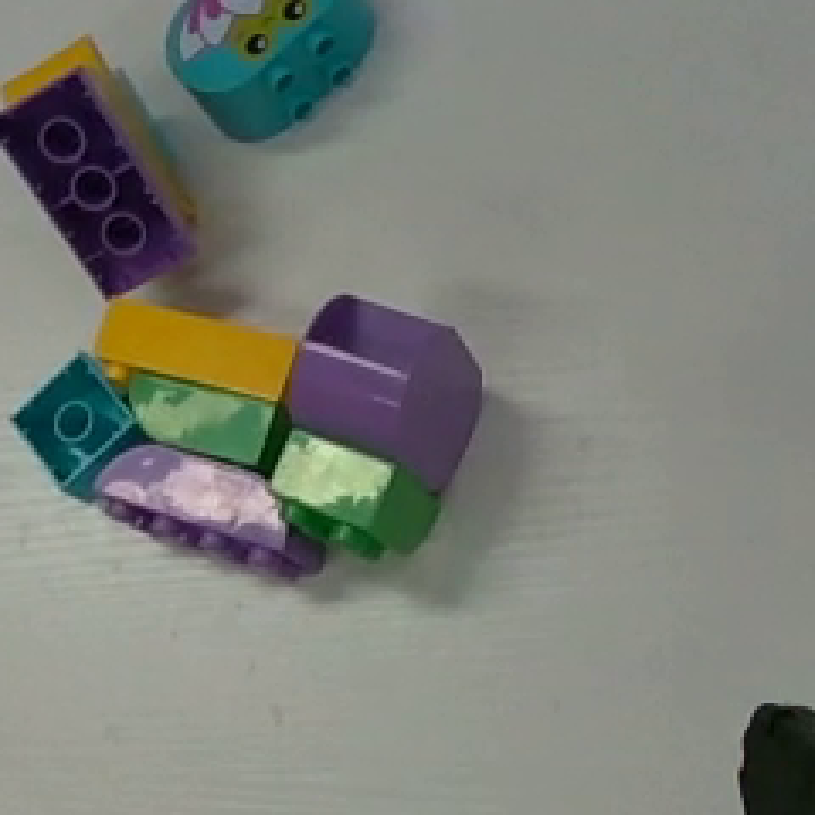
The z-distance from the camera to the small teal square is 16.2 inches.
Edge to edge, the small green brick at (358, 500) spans 1.0 inches.
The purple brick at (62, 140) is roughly 1.2 inches across.
